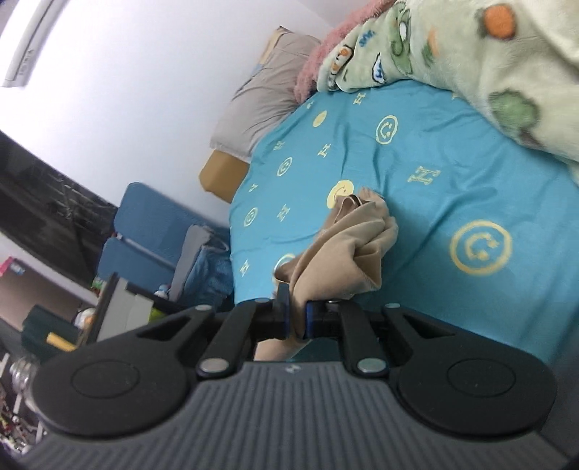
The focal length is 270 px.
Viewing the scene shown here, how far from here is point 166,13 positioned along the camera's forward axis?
0.92 m

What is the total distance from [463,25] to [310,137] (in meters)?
0.62

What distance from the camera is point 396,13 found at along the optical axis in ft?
1.33

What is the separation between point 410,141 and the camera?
0.44m

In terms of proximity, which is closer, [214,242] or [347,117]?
[347,117]

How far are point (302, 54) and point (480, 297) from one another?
114.8 cm

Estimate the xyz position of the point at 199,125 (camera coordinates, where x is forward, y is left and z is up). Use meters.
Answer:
(1.250, 0.482, 0.507)

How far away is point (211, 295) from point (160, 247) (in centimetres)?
50.1

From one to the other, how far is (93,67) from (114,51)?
0.487 feet

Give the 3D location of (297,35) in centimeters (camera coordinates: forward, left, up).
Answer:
(102.9, -1.5, 88.4)

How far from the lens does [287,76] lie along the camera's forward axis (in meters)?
1.03

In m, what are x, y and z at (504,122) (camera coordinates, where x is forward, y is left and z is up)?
(0.213, -0.231, 0.113)

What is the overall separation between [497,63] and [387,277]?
0.30 m

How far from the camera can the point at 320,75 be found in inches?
29.72

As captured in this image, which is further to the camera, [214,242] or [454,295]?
[214,242]

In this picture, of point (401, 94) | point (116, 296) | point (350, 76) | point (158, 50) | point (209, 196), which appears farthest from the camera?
point (209, 196)

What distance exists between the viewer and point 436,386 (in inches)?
1.76

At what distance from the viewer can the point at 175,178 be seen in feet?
4.45

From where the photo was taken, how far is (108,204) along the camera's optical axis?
1373 mm

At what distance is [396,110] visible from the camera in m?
0.51

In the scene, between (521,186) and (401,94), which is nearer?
(521,186)

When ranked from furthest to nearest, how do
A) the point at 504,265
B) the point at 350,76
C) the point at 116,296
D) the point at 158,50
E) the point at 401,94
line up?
the point at 158,50
the point at 116,296
the point at 350,76
the point at 401,94
the point at 504,265

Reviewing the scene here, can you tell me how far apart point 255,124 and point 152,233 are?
2.900 ft
